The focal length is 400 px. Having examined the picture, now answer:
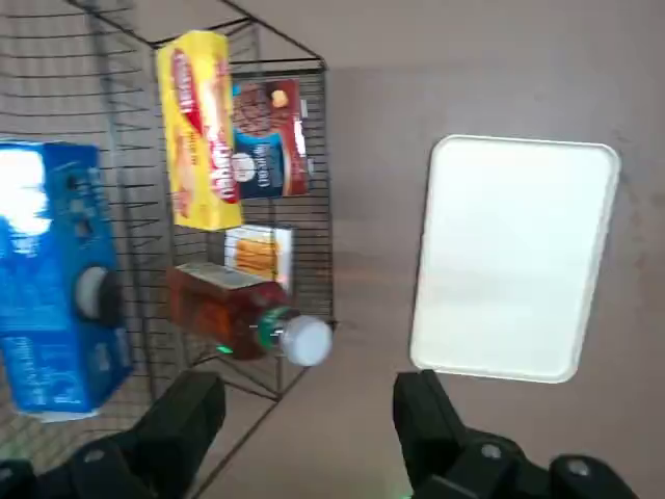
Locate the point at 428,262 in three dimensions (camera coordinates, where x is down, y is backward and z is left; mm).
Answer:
(14, -634, -146)

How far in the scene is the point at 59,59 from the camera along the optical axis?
619 millimetres

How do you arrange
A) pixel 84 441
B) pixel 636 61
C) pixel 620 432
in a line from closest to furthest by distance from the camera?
pixel 636 61 < pixel 620 432 < pixel 84 441

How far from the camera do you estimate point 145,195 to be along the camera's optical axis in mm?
651

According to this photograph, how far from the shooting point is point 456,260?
2.065 ft

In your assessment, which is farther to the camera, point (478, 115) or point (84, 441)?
point (84, 441)

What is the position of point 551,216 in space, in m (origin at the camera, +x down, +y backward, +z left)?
(-0.056, -0.603, -0.325)

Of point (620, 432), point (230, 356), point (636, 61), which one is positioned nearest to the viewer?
point (230, 356)

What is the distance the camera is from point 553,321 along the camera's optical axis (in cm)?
63.6

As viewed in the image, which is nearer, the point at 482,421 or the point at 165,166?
the point at 165,166

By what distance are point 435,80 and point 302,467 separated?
2.266 ft

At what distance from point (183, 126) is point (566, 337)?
635 millimetres

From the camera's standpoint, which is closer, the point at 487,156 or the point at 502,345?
the point at 487,156

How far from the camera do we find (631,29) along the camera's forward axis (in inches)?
21.39

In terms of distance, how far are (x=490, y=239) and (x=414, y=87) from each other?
25.5cm

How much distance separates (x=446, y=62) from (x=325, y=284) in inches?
14.82

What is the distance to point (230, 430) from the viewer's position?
2.392 ft

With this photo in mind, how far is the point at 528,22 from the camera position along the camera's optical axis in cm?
55.2

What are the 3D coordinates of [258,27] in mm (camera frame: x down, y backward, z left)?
(-330, -583, 113)

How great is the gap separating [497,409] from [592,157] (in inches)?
16.79

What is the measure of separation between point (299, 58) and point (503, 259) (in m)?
0.42

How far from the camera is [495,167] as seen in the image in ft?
1.95

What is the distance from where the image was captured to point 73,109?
0.63 m
